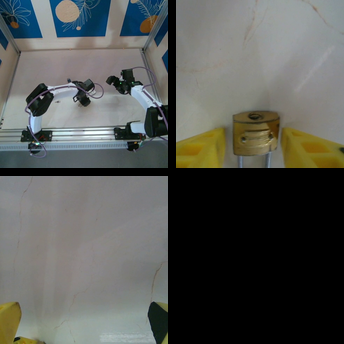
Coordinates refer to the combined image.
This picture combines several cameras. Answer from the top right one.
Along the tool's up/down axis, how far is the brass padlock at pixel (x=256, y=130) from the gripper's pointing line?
0.5 in up.
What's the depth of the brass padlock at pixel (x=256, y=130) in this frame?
3.2 in.
